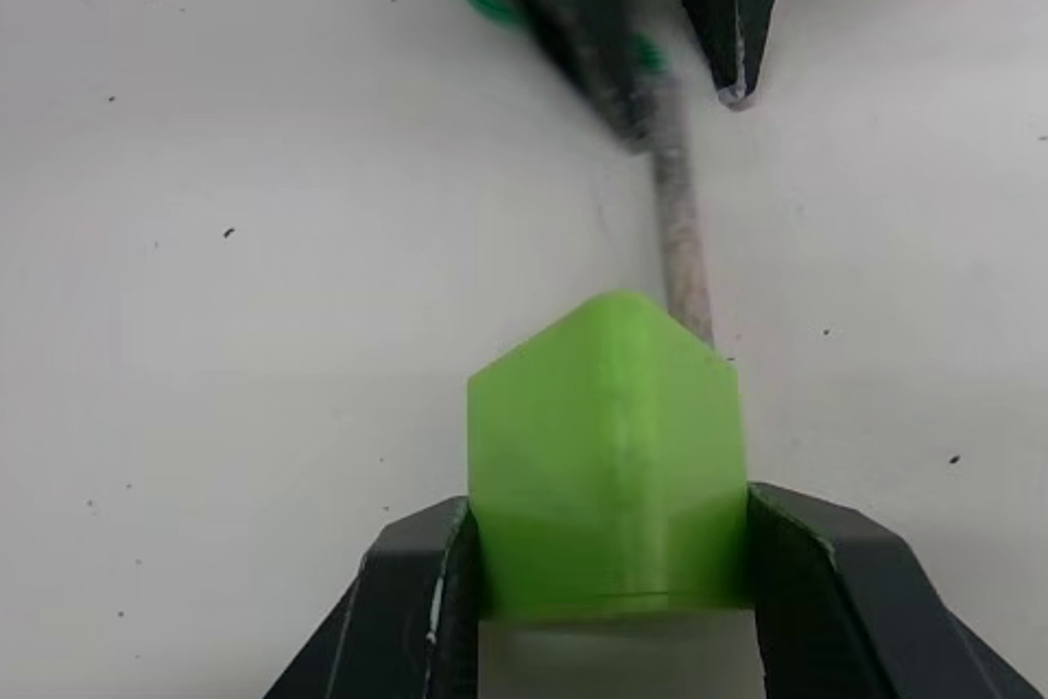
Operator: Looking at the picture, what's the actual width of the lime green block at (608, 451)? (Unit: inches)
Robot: About 1.2 inches.
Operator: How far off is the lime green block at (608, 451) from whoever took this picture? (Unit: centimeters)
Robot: About 7.9 centimeters.
